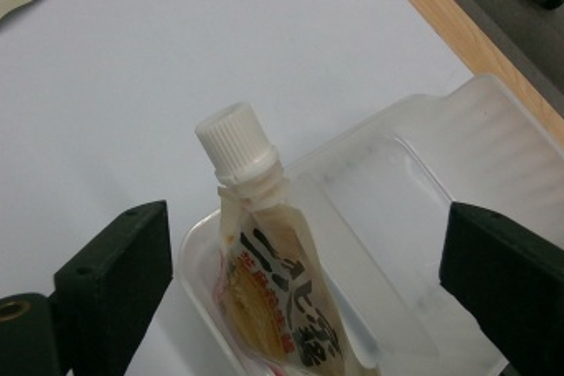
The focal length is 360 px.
the white screw cap at pixel <235, 144>, width
Report lengths in cm. Number only. Answer: 1.6
How far does the white screw cap at pixel <235, 144> lie from the point of view of this shot in cm? Number only. Answer: 9.3
Depth of the tray at pixel <503, 149> from the viewer in cm? Number only. Answer: 25.1
